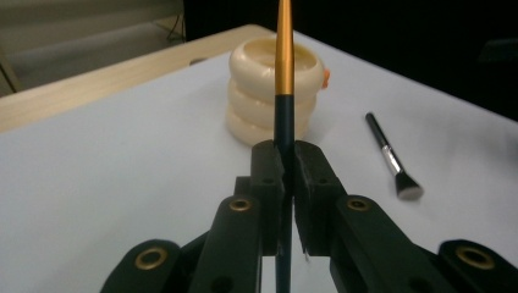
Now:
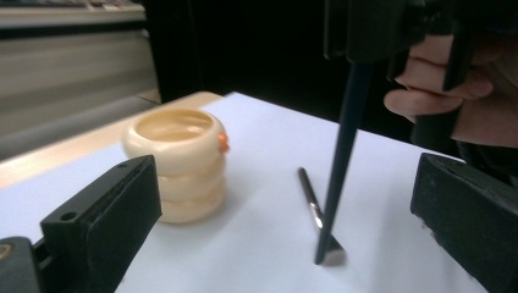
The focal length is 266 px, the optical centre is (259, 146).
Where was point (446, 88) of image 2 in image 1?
moved
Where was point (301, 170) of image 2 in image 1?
[368, 115]
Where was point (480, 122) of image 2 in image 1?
out of view
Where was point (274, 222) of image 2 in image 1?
[352, 158]
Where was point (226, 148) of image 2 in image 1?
[325, 85]
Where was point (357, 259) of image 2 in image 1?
[428, 197]
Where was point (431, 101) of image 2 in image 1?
out of view
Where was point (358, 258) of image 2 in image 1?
[429, 196]
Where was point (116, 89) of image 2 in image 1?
[135, 12]
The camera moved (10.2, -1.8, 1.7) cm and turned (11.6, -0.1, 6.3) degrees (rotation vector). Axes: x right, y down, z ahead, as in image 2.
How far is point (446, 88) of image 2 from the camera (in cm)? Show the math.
Same point in image 1: it moved, so can't triangulate
Estimated depth ≈ 12.8 cm
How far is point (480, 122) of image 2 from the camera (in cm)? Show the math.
Same point in image 1: out of view, so can't triangulate
Estimated depth ≈ 18.0 cm
